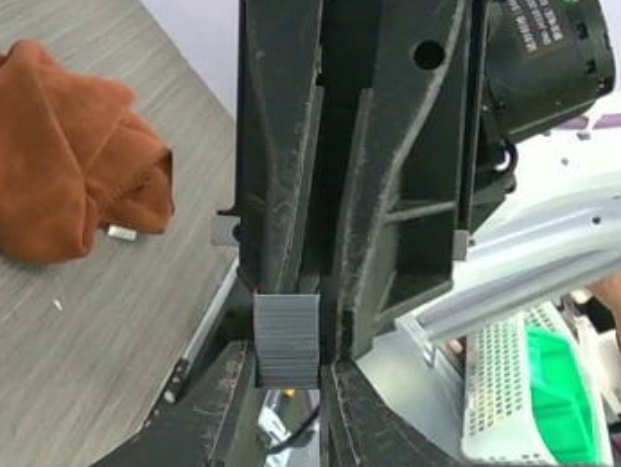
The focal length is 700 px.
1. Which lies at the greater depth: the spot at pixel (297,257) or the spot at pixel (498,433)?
the spot at pixel (498,433)
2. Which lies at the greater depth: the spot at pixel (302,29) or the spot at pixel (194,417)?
the spot at pixel (302,29)
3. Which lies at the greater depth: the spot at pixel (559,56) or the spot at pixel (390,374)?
the spot at pixel (390,374)
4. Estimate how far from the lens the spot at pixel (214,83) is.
30.6 inches
